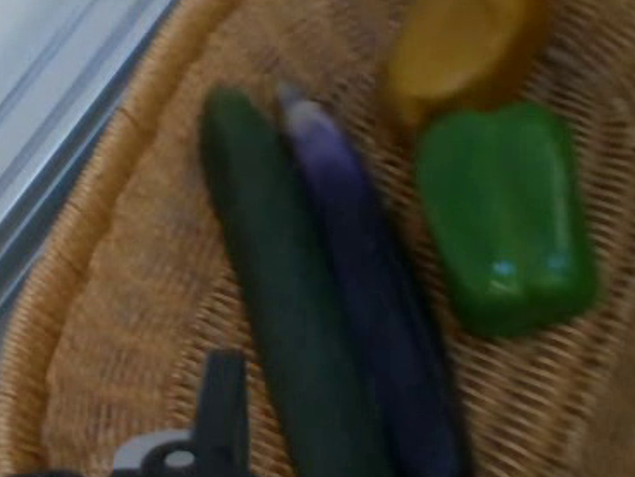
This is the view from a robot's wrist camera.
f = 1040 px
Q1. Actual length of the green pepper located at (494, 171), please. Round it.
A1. 9 cm

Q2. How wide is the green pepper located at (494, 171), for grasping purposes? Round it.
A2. 6 cm

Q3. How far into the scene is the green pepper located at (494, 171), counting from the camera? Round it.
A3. 40 cm

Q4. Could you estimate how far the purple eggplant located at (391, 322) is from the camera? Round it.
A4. 41 cm

